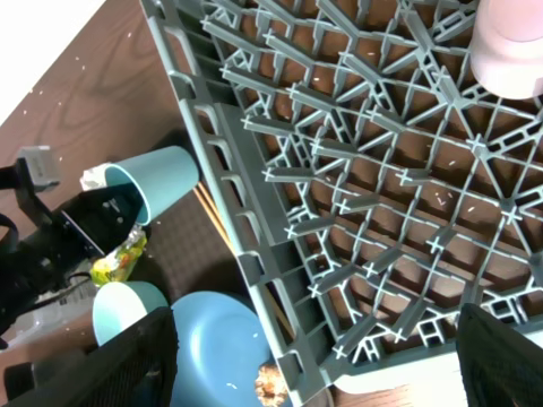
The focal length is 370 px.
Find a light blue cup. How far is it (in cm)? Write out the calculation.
Pixel: (161, 171)
Opposite edges: (138, 156), (175, 203)
Size in pixels = √((175 − 138)² + (203 − 156)²) = 60 px
Actual size ≈ 6.6 cm
Depth = focal length × actual size / size in pixels = 370 × 6.6 / 60 = 40.7 cm
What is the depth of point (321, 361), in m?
0.36
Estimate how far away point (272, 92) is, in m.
0.39
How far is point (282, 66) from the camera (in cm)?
39.8
